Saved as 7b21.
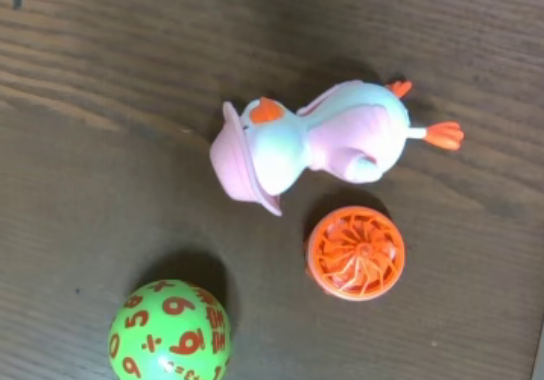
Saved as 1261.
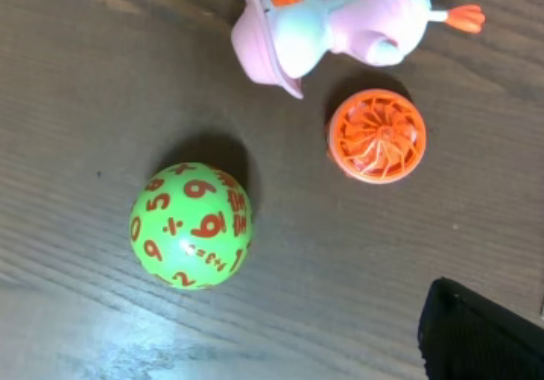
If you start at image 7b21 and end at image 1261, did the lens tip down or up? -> down
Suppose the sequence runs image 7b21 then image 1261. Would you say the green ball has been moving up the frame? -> yes
